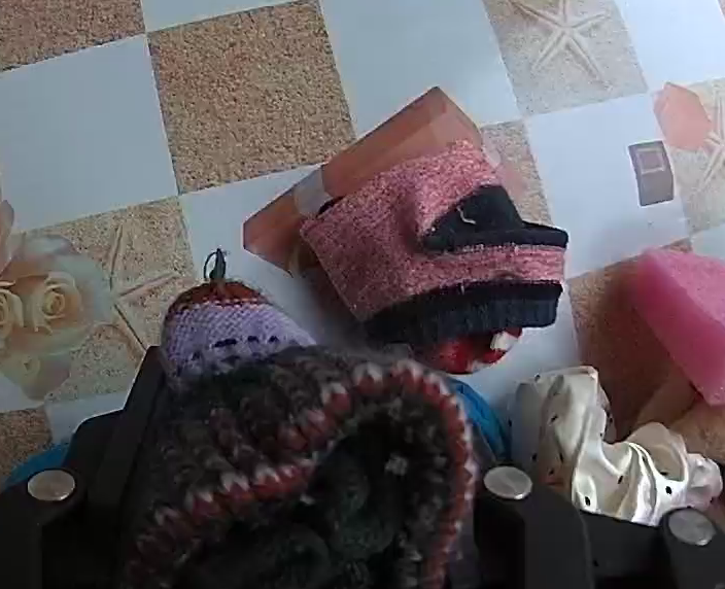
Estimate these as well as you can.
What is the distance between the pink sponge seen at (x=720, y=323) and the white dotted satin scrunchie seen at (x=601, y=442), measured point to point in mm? 60
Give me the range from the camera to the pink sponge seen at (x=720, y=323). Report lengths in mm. 181
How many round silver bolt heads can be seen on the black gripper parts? There are three round silver bolt heads.
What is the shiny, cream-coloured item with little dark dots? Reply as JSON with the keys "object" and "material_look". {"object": "scrunchie or bunched piece of fabric", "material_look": "satin"}
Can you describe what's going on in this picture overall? A black gripper is at the bottom of the view, with a dark knitted item edged in red and white between its jaws. Around it, several soft things, including a pink and black knit piece and a bright pink spongy block, lie on a surface patterned with pale and sandy squares, starfish and roses.
